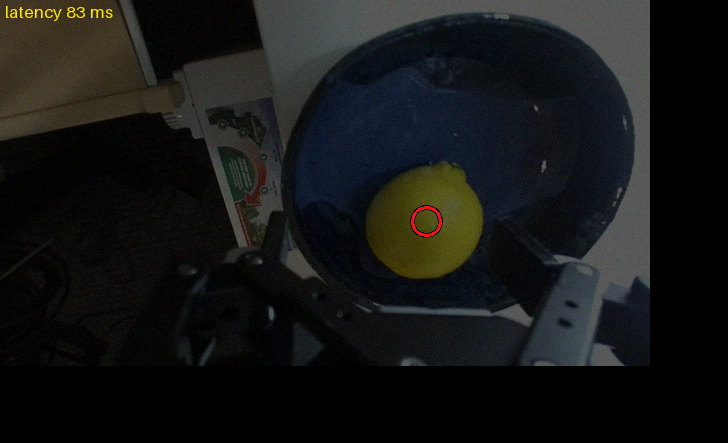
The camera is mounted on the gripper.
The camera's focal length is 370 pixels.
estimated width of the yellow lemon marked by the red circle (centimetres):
7.7
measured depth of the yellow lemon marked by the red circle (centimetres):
22.8
